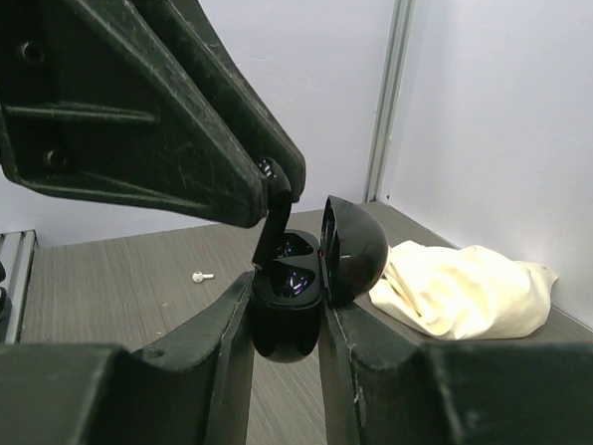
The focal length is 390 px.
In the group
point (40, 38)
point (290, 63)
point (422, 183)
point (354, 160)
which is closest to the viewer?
point (40, 38)

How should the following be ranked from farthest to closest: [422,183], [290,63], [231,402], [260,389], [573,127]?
1. [422,183]
2. [290,63]
3. [573,127]
4. [260,389]
5. [231,402]

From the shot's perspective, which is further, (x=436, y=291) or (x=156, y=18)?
(x=436, y=291)

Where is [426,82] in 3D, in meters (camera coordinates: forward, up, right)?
(0.797, 0.283, 0.262)

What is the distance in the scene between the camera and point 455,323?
1.609 feet

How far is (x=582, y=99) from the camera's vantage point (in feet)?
1.816

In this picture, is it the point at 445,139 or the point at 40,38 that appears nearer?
the point at 40,38

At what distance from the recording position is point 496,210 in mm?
691

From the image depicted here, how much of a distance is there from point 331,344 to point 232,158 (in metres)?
0.050

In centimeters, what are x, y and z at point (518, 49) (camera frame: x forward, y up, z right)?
(62.4, 27.4, 35.2)

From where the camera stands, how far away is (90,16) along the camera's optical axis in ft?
0.303

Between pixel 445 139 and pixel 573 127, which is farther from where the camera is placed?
pixel 445 139

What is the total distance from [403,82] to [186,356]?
2.877 feet

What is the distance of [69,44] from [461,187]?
751 mm

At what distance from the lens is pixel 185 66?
4.52 inches

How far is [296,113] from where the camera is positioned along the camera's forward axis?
0.797m

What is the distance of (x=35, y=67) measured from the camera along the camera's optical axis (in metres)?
0.109

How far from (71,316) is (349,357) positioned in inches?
20.63

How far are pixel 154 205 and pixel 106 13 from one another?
4.8cm

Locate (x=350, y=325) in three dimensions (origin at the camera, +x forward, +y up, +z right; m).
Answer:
(0.091, -0.024, 0.013)

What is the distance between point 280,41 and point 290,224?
0.340 m

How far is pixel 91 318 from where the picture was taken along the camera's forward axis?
49.0cm

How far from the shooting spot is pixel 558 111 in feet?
1.913
